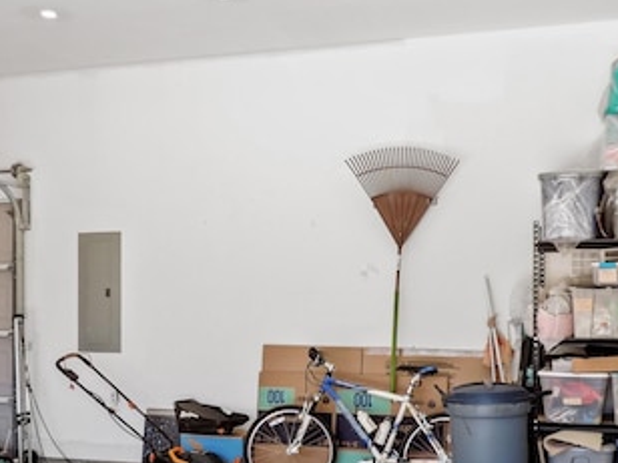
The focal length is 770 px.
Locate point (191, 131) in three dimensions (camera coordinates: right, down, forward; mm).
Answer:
(-882, -738, 5916)

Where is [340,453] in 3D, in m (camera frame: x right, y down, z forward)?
(0.21, 1.50, 5.07)

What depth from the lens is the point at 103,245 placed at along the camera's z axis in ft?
19.7

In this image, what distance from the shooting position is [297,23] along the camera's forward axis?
5226mm

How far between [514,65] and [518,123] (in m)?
0.39

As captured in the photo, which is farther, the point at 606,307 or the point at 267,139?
the point at 267,139

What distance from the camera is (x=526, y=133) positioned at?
5229mm

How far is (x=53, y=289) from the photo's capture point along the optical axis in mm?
6102

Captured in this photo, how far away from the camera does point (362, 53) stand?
563cm

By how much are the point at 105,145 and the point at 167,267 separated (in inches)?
43.3

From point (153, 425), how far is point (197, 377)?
52 cm

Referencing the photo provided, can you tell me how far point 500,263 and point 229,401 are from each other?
2.18m

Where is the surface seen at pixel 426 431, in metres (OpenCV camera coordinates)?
(0.73, 1.25, 4.71)

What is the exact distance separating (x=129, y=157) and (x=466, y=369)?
3016 mm

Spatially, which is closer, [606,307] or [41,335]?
[606,307]

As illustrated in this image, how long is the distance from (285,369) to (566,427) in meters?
1.93

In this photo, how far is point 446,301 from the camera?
5.25 m

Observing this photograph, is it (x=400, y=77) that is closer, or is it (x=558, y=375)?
(x=558, y=375)

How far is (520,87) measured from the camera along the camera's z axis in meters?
5.28

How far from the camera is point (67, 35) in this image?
5447 mm

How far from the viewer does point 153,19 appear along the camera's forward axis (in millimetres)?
5153
